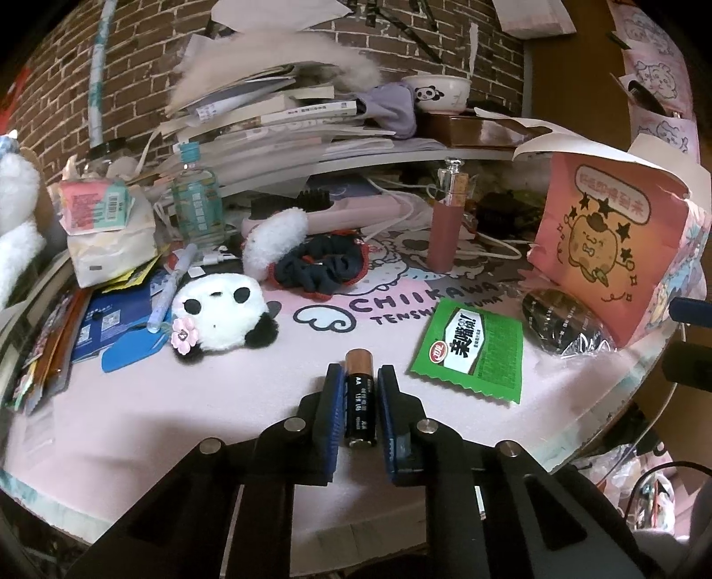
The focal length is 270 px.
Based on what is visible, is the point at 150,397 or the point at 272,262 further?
the point at 272,262

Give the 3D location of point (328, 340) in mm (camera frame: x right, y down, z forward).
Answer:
(-16, 21, 158)

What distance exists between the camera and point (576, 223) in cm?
18.3

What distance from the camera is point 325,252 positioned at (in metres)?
0.21

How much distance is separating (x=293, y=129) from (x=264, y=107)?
2.25 inches

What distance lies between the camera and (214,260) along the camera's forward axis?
22.6cm

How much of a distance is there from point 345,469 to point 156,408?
102 mm

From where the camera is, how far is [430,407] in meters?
0.12

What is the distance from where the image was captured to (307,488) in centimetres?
9.0

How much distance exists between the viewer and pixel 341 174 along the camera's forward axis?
1.105 feet

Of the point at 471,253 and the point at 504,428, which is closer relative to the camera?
the point at 504,428

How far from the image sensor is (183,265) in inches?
8.12

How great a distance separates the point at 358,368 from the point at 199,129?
0.37m

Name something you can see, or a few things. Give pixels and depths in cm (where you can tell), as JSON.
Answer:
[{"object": "dark scrunchie", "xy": [321, 269], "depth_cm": 18.0}, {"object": "battery", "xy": [362, 398], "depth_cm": 10.9}, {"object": "pink upright bottle", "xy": [445, 227], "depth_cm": 19.9}, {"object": "pink tabletop", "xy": [177, 422], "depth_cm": 10.5}, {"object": "green packet", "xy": [471, 350], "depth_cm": 14.3}, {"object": "water bottle", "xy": [195, 200]}]

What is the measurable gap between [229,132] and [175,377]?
0.31 m

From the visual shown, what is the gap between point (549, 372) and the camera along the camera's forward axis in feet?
0.44

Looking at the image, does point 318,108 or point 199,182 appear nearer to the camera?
point 199,182

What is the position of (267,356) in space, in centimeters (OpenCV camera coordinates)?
(-4.9, 2.9, 14.6)
